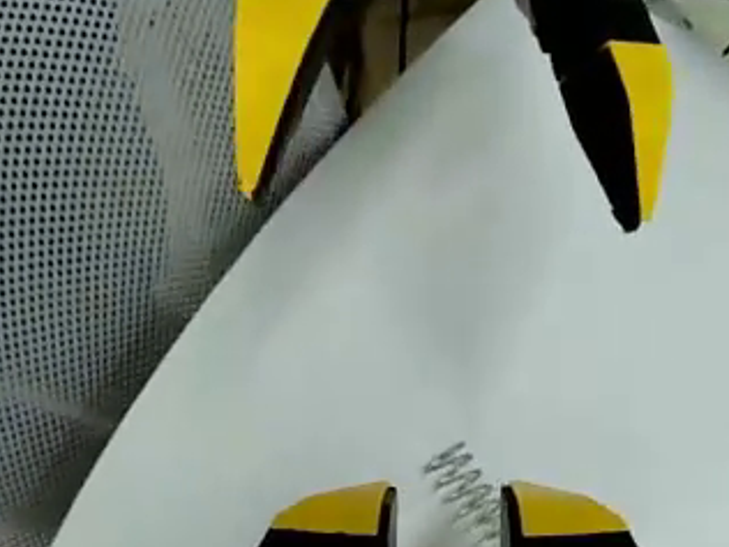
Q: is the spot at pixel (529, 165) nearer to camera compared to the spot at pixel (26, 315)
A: No
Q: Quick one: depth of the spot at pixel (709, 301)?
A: 7.4 inches
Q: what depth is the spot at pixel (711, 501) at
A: 5.6 inches
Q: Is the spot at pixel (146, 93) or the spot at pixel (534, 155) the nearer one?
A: The spot at pixel (146, 93)
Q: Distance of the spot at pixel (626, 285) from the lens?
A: 7.5 inches
